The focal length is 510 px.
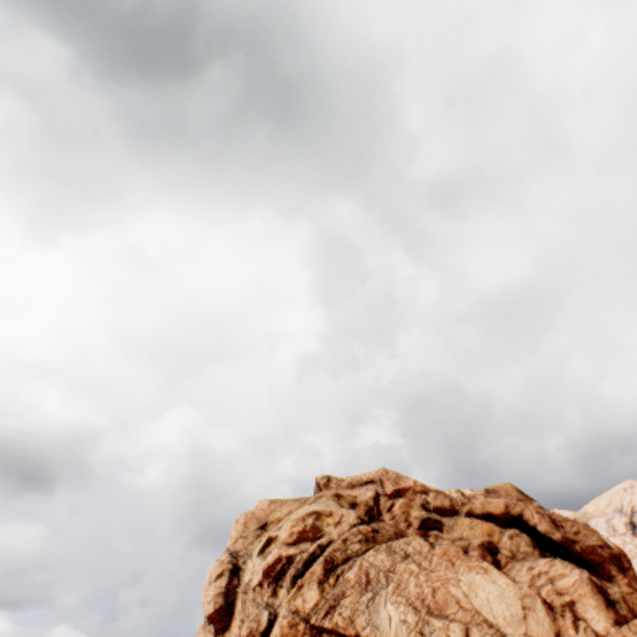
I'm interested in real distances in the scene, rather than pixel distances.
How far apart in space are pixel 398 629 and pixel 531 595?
8011mm

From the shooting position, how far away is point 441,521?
34.6 meters

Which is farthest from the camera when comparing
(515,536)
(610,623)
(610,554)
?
(610,554)

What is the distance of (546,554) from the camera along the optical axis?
109ft

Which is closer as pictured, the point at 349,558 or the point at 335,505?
the point at 349,558

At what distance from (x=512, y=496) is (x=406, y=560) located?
19713mm

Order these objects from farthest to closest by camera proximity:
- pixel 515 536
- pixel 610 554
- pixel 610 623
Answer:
pixel 610 554
pixel 515 536
pixel 610 623

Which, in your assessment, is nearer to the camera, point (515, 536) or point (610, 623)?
point (610, 623)

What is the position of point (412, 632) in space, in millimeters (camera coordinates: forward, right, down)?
(24174, 4818, 16165)

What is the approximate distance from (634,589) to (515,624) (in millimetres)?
14937

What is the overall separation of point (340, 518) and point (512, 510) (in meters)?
13.2

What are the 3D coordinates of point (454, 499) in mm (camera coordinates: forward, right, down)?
(36111, 10244, 13832)

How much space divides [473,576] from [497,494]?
1875cm

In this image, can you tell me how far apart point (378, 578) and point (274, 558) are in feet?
20.4

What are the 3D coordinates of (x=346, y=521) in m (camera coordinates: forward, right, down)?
(31.94, 1.96, 13.41)

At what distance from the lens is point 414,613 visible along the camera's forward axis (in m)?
25.0

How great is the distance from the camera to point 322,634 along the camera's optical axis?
83.3 ft

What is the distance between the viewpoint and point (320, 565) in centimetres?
2838

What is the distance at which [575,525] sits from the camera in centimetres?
3950

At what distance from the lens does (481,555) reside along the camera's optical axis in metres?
30.7

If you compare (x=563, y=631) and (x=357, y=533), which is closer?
(x=563, y=631)

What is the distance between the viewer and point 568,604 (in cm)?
2678

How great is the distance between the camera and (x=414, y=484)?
1437 inches
